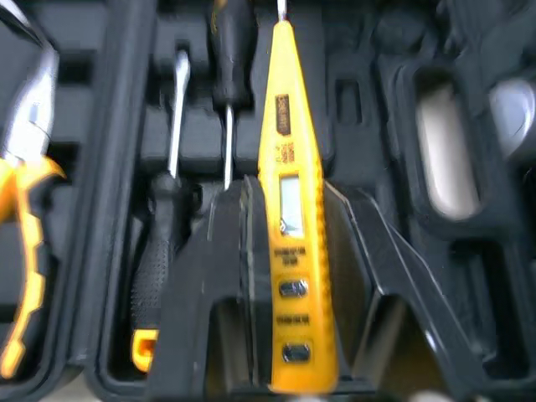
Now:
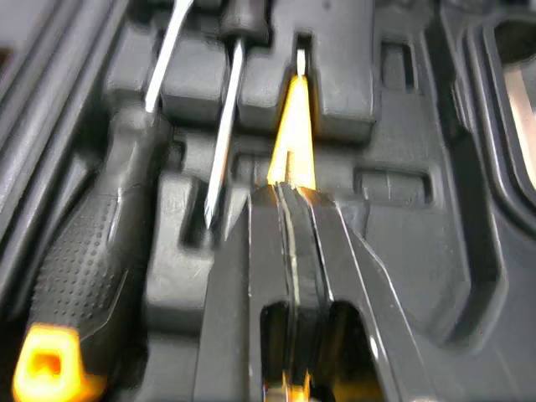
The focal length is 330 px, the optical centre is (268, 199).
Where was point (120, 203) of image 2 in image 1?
[169, 244]
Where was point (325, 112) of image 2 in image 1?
hidden
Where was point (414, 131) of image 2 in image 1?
[362, 157]
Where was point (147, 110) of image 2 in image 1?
[173, 174]
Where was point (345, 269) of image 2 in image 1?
on the gripper
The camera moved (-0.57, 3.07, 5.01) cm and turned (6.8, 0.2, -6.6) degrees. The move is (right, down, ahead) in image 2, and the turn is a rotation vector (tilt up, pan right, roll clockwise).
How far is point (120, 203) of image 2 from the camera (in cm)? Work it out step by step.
Same point in image 1: (169, 244)
Lens distortion: small
Corrected for the turn = (169, 244) rotated by (-6.8, -0.2, 6.6) degrees = (159, 273)
Shift in y = 273 - 203 = 70 px
Pixels from centre = 273 - 199 = 74 px
Depth = (focal length * move down - pixels from centre * move ahead) / shift = (330 * 3.07 - 74 * 5.01) / 70 = (1013.1 - 370.74) / 70 = 642.36 / 70 = 9.2 cm
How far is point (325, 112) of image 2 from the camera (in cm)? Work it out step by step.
Same point in image 1: hidden, so can't triangulate
Depth by eye ≈ 11.2 cm
